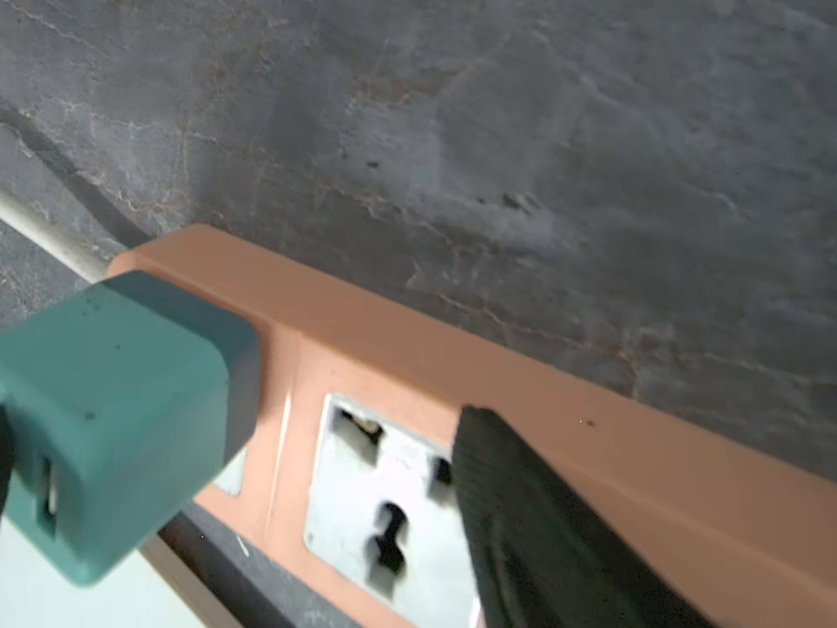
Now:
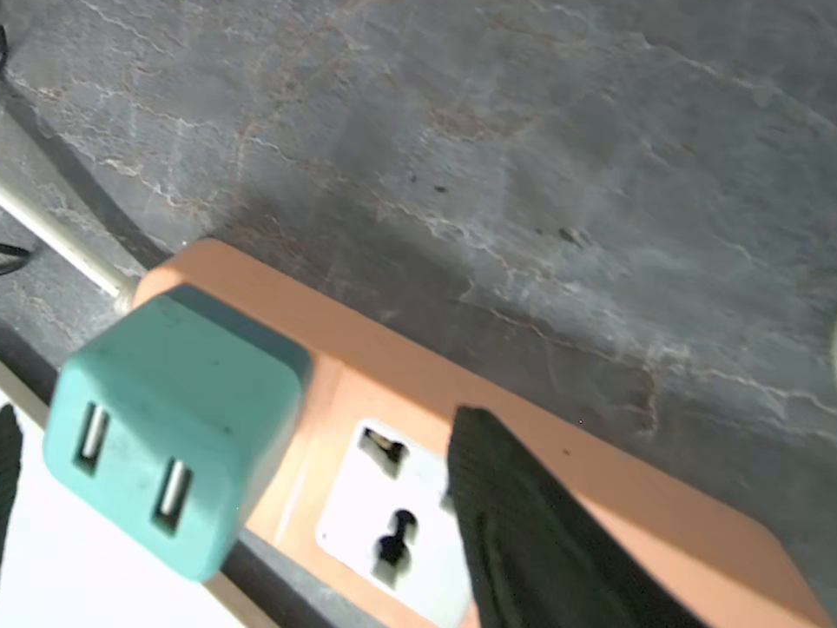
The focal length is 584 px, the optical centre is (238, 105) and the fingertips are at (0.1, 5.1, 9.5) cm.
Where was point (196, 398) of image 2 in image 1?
[73, 385]
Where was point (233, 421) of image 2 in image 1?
[99, 407]
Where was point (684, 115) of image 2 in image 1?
[630, 40]
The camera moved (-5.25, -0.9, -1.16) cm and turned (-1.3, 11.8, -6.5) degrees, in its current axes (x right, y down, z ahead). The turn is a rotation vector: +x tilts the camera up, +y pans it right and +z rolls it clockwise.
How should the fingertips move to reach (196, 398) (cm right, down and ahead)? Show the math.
Same point in image 1: (73, 385)
Lens distortion: small
With the camera's turn undone = (73, 385) rotated by (1.3, -11.8, 6.5) degrees = (-98, 364)
Parallax in x = -98 − 196 = -294 px
Pixels from centre = -98 − 238 = -336 px
Depth = (focal length × move right − pixels from centre × move ahead) ÷ parallax = (584 × (-5.25) − (-336) × (-1.16)) ÷ (-294) = (-3066 − 389.76) ÷ (-294) = -3455.76 ÷ (-294) = 11.8 cm
Right of the camera ≈ -0.8 cm
Down from the camera ≈ 5.5 cm
From the fingertips = (right, down, depth) − fingertips = (-0.8, 5.5, 11.8) − (0.1, 5.1, 9.5) = (-0.9, 0.4, 2.3) cm
Is that point where the fingertips would close? no
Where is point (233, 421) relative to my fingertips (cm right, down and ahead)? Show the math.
Same point in image 1: (99, 407)
Lens distortion: small
With the camera's turn undone = (99, 407) rotated by (1.3, -11.8, 6.5) degrees = (-70, 388)
Parallax in x = -70 − 233 = -303 px
Pixels from centre = -70 − 238 = -308 px
Depth = (focal length × move right − pixels from centre × move ahead) ÷ parallax = (584 × (-5.25) − (-308) × (-1.16)) ÷ (-303) = (-3066 − 357.28) ÷ (-303) = -3423.28 ÷ (-303) = 11.3 cm
Right of the camera ≈ -0.1 cm
Down from the camera ≈ 5.7 cm
From the fingertips = (right, down, depth) − fingertips = (-0.1, 5.7, 11.3) − (0.1, 5.1, 9.5) = (-0.2, 0.6, 1.8) cm
Is that point where the fingertips would close? maybe
